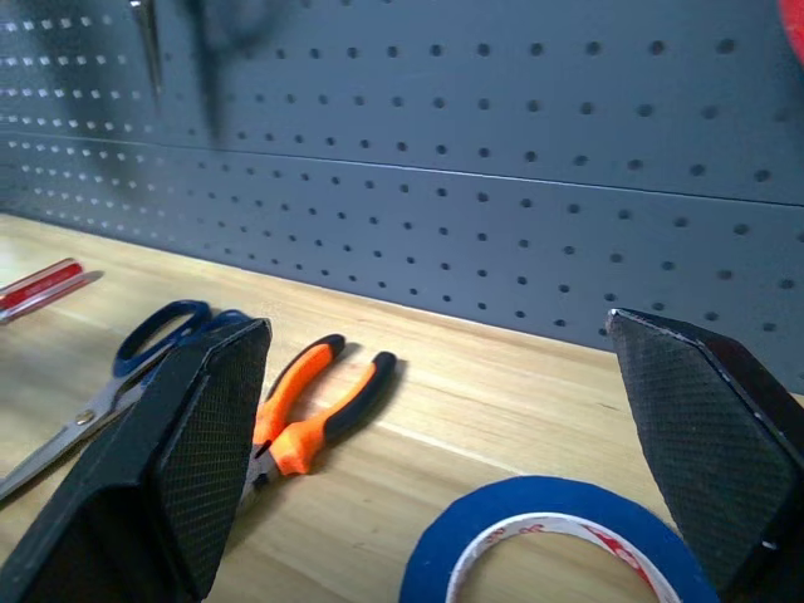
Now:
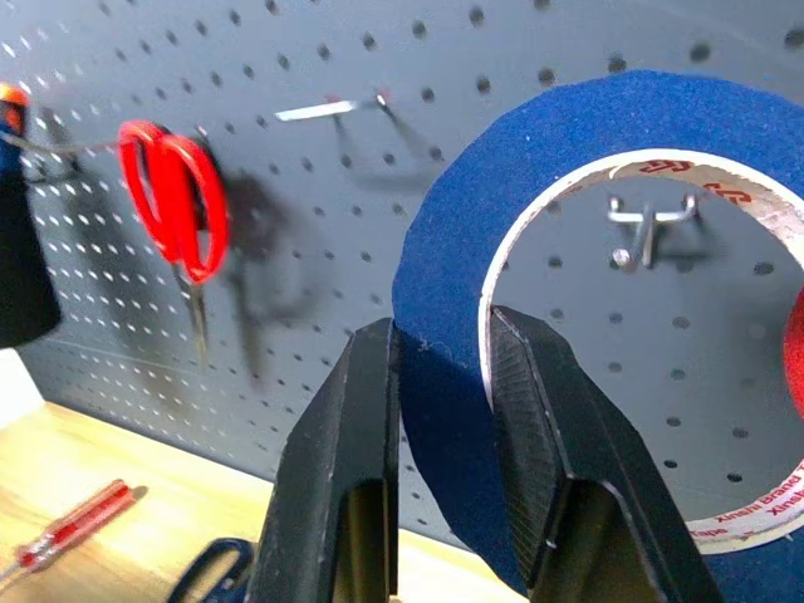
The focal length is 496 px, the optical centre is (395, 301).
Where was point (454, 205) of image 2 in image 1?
moved
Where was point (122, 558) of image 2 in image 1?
[77, 322]
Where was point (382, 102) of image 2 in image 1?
out of view
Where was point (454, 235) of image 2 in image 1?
moved
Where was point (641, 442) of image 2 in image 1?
on the gripper
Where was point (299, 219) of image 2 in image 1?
out of view
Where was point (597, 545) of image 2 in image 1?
on the gripper
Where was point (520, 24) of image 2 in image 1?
out of view
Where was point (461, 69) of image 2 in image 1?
out of view
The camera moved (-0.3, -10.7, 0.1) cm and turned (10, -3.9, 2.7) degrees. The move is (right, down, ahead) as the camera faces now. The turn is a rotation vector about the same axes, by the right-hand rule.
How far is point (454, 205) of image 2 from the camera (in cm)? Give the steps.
In image 1: it moved, so can't triangulate
Depth by eye ≈ 9.9 cm
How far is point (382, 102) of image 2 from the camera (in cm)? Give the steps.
In image 1: out of view, so can't triangulate
Depth by eye ≈ 23.1 cm
